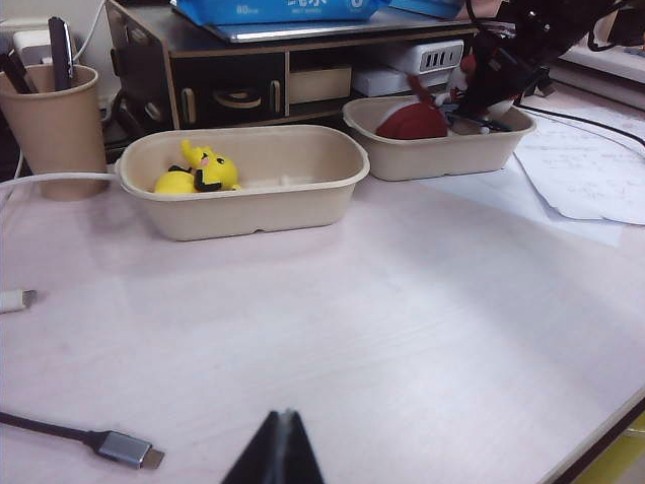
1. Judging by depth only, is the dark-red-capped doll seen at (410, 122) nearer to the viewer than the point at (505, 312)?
no
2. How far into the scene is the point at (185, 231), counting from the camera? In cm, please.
Somewhere near 33.5cm.
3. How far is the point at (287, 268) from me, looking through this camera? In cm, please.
About 32.7cm.
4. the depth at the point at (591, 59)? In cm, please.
Estimated at 65.8cm.
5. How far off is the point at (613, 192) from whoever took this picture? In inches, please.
Close to 17.4in.
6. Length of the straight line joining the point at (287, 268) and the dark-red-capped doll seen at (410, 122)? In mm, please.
They're about 181mm apart.
